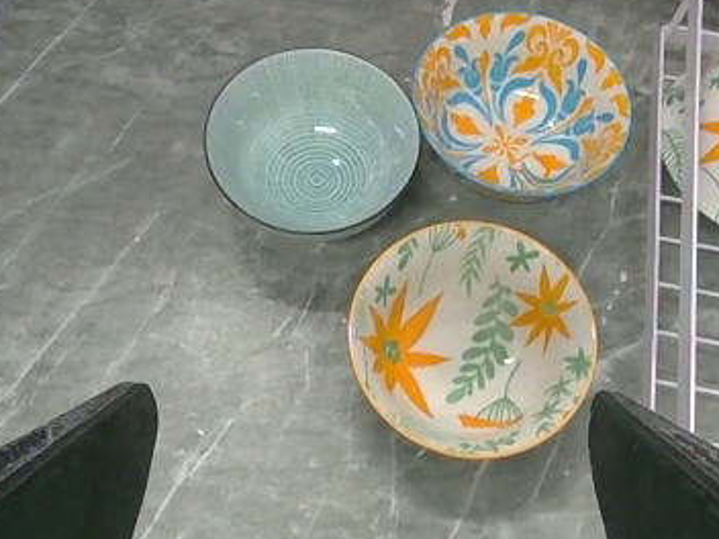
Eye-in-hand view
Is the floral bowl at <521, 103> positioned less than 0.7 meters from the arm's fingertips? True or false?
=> true
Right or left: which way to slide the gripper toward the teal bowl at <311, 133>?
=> left
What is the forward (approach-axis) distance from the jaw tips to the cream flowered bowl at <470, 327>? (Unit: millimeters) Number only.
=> 188
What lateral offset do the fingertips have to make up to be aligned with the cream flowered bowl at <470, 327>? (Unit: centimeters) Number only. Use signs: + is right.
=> 4.8
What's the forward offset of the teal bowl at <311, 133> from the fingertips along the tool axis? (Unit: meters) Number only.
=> 0.277
